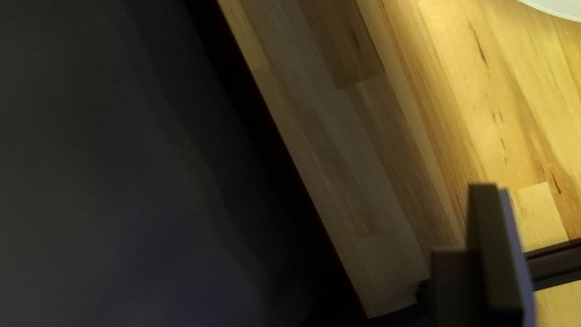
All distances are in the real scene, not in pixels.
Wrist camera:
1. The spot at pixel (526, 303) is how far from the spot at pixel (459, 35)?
About 379 mm, straight-line.
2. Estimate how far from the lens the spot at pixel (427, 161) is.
Looks like 501 mm.
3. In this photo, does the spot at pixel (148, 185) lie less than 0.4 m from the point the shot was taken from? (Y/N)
N.
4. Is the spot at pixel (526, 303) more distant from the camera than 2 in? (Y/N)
Y.
